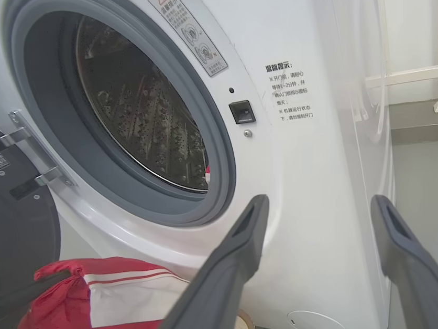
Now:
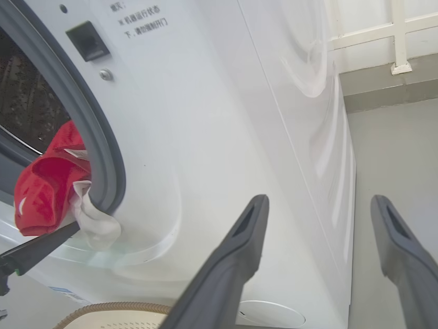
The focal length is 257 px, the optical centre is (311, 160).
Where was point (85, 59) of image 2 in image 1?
[236, 122]
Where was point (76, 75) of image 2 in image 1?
[222, 129]
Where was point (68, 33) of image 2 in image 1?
[230, 105]
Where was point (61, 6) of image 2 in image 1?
[230, 88]
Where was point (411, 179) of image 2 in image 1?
out of view
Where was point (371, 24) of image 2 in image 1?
[418, 66]
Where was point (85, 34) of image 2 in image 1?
[242, 107]
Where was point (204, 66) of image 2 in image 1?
[329, 142]
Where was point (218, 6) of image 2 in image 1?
[342, 103]
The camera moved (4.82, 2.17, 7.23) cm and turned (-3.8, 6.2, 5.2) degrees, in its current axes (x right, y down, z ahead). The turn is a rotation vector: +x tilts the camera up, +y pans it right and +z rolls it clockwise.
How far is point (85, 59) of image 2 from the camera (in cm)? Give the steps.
Match in image 1: (236, 122)
Lens distortion: too large to triangulate
Depth by eye ~ 16.3 cm
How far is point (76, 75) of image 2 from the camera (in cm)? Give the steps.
Match in image 1: (222, 129)
Lens distortion: too large to triangulate
Depth by eye ~ 17.9 cm
